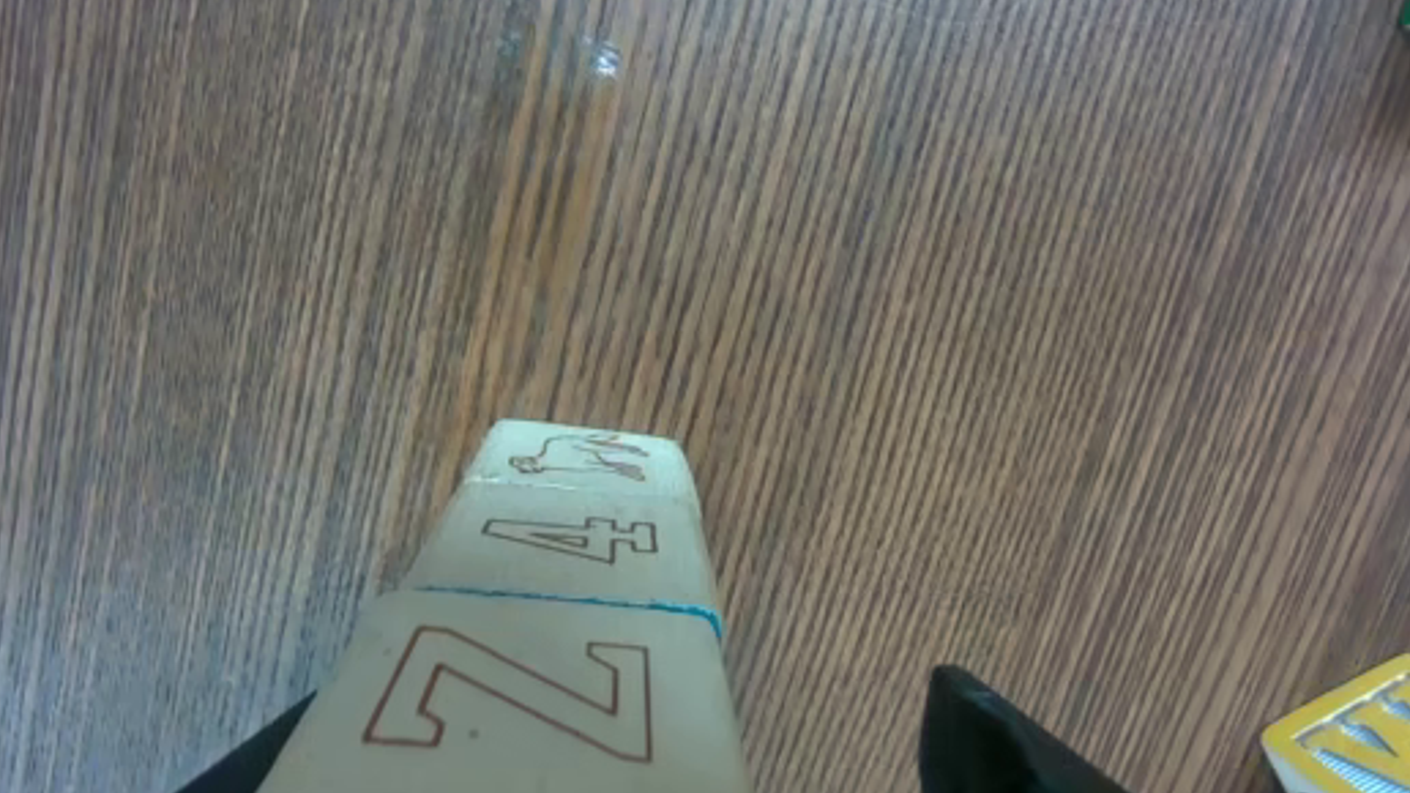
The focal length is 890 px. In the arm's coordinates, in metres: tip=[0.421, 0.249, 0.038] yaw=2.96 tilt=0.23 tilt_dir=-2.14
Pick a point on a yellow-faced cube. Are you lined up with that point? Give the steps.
Yellow-faced cube: pixel (1405, 756)
Spot straight below the gripper: (632, 535)
Gap right in the image ≈ 0.119 m
Gap up in the image ≈ -0.031 m
Image right, in the arm's axes = (cos(yaw), sin(yaw)) = (cos(2.96), sin(2.96)) = (-0.984, 0.181)
Image up, in the arm's axes = (-sin(yaw), cos(yaw)) = (-0.181, -0.984)
Move = gap right · image right + gap up · image up = 0.119 · (-0.984, 0.181) + (-0.031) · (-0.181, -0.984) = (-0.111, 0.052) m
Goal = tip + move = (0.421, 0.249) + (-0.111, 0.052) = (0.310, 0.301) m
Length of the move = √((-0.111)² + 0.052²) = 0.123 m
Lined up (within 0.02 m)? 0.123 ≥ 0.02, so no
